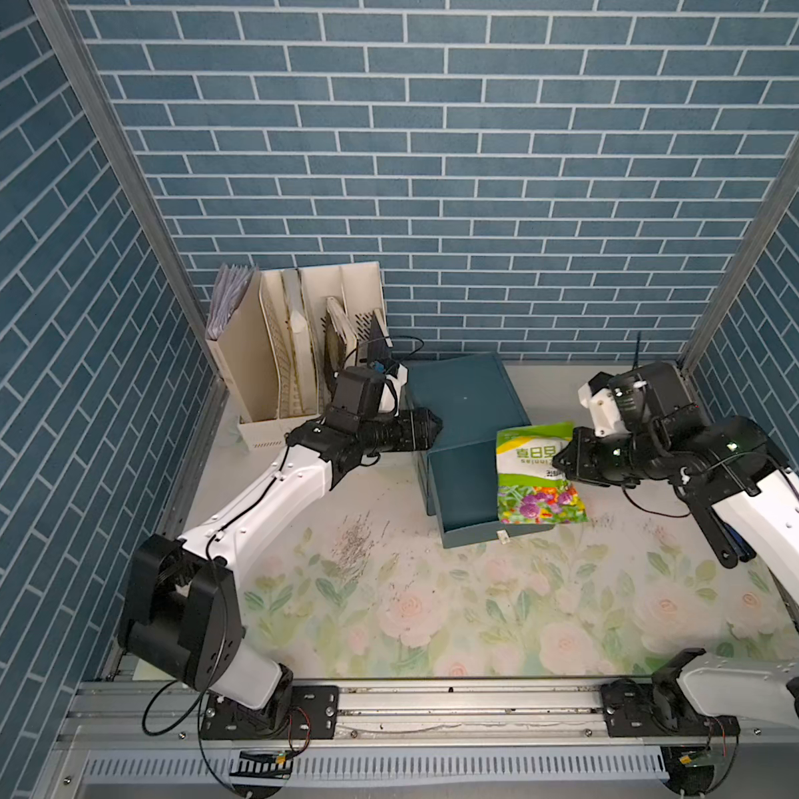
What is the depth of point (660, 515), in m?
0.568
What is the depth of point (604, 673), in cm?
79.9
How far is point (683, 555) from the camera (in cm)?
92.8
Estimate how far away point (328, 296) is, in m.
1.067
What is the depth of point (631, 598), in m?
0.873
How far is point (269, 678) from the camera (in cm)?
63.3
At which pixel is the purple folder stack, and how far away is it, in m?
(231, 285), 0.951 m
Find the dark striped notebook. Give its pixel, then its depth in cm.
(367, 324), 117.5 cm
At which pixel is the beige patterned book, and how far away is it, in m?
(341, 335), 0.986 m
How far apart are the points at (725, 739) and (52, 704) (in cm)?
99.6
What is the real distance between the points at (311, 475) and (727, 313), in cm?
102.6
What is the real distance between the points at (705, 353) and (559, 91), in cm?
73.2
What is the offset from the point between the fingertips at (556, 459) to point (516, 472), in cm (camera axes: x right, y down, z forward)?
-5.9, 2.0, 0.3
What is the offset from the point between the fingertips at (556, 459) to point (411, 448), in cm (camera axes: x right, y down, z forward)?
-21.3, -1.3, 3.3
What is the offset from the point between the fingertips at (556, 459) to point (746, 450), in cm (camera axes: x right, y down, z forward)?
11.4, -3.5, -25.5
